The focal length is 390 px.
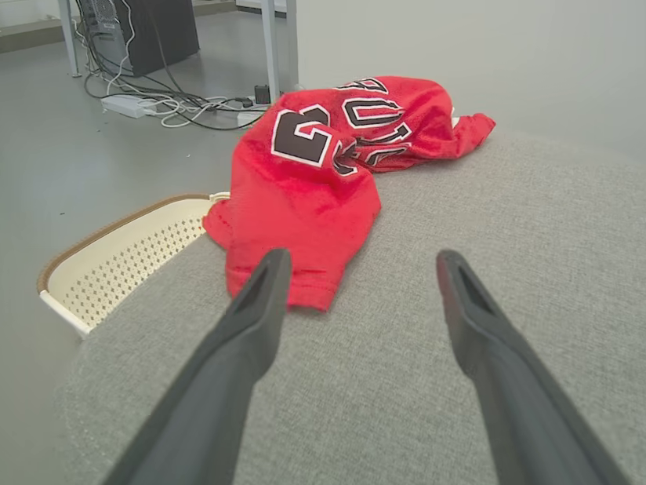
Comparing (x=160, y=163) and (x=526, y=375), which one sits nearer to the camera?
(x=526, y=375)

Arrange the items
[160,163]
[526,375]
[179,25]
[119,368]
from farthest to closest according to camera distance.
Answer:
1. [179,25]
2. [160,163]
3. [119,368]
4. [526,375]

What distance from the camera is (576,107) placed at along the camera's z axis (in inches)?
24.34

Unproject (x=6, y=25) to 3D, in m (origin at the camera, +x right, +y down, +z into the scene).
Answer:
(-1.577, -1.085, 2.021)

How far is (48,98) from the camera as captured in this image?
4.934 feet

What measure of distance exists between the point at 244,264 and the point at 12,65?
7.509ft

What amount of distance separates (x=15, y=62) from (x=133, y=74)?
0.773 metres

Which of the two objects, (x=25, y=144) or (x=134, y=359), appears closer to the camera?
(x=134, y=359)

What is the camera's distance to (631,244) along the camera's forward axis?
0.241 meters

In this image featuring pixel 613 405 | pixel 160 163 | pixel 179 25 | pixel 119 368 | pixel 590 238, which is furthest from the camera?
pixel 179 25

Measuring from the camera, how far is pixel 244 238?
0.236 meters

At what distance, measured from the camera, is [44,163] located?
1.122 m

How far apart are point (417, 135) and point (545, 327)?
0.677 ft

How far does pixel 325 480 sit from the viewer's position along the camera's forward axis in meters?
0.164

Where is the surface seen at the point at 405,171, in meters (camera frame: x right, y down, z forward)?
(0.076, -0.065, 0.343)

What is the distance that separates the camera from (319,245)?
9.31 inches

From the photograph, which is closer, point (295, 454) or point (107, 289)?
point (295, 454)

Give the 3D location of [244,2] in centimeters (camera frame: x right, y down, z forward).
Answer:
(-55.0, -170.1, 274.8)

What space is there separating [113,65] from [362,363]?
1831 mm

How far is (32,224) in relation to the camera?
0.902 m

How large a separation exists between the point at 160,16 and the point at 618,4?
5.475 ft

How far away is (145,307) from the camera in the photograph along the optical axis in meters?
0.253

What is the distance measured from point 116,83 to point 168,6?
1.304 feet
